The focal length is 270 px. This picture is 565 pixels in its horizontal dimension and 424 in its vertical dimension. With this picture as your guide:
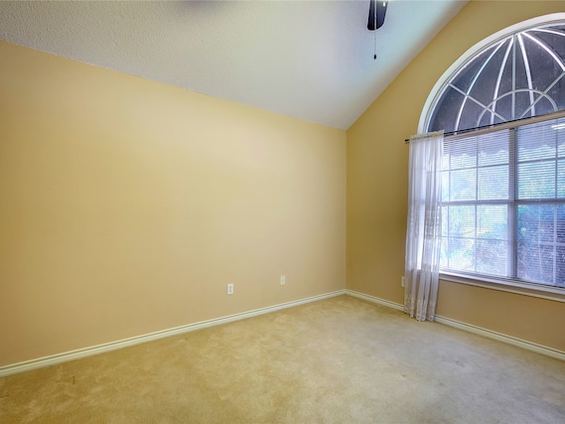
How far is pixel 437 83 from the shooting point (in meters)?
2.97

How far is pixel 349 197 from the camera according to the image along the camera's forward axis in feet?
13.3

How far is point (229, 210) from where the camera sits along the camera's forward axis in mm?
3068

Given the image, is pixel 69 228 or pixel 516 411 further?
pixel 69 228

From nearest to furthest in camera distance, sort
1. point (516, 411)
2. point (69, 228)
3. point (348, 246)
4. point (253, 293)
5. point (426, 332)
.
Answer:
1. point (516, 411)
2. point (69, 228)
3. point (426, 332)
4. point (253, 293)
5. point (348, 246)

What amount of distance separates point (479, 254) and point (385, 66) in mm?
2334

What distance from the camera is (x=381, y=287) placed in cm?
355

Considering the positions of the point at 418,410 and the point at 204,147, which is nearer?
the point at 418,410

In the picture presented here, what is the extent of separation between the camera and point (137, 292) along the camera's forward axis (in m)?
2.57

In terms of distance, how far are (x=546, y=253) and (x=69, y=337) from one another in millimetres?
4149

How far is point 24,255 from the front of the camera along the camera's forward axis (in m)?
2.14

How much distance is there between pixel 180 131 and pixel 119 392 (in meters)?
2.19

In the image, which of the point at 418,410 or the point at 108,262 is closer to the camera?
the point at 418,410

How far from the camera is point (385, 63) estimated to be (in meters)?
3.10

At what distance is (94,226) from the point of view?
2.38m

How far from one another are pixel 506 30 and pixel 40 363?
4887mm

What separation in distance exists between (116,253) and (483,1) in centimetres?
418

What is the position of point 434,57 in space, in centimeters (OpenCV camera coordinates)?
(169, -172, 299)

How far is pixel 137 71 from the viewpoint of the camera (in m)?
2.52

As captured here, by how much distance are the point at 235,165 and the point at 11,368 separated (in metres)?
2.45

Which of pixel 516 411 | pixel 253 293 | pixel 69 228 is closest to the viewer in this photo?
pixel 516 411

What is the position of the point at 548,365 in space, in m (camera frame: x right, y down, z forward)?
(2.10, 1.21, 2.09)

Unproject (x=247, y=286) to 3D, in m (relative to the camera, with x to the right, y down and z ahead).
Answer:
(-0.40, 0.86, 3.19)
